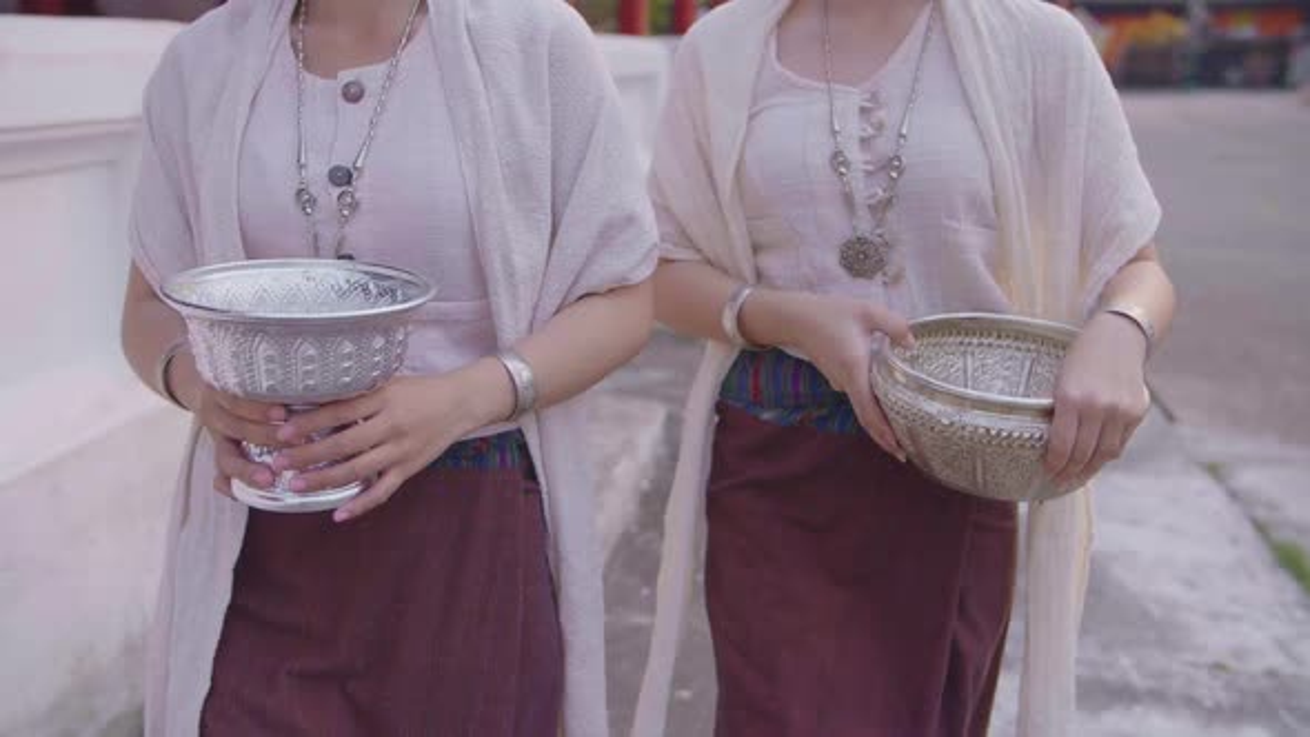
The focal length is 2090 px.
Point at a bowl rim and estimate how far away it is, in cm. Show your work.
Location: (291, 316)
Edges: (160, 291), (436, 289)
Size in pixels = sqrt((436 - 160)**2 + (291 - 289)**2) = 276 px
Real size ~ 22.0 cm
Distance = focal length * real size / size in pixels = 2090 * 22.0 / 276 = 166.6 cm
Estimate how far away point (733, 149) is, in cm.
215.1
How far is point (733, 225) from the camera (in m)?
2.189
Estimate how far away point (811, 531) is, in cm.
220.4
